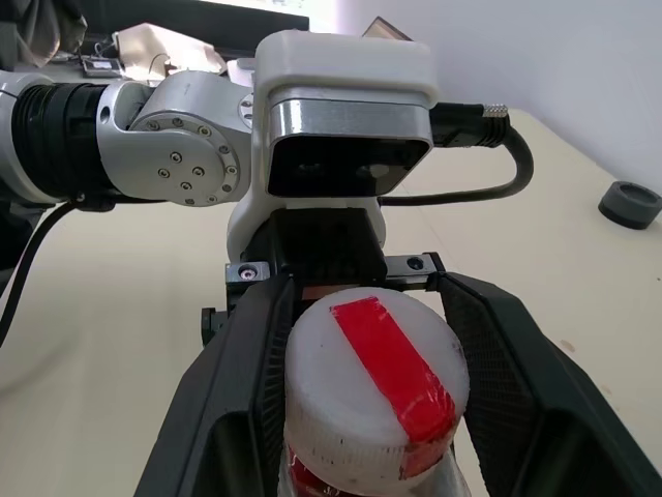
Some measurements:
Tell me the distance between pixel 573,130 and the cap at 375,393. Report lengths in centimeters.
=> approx. 81.8 cm
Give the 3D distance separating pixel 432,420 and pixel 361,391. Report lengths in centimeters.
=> approx. 1.3 cm
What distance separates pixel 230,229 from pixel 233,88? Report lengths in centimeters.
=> approx. 9.1 cm
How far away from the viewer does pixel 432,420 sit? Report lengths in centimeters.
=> approx. 6.9 cm
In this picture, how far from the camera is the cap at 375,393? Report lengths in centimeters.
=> approx. 7.3 cm
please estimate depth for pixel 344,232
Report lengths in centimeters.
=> approx. 13.7 cm
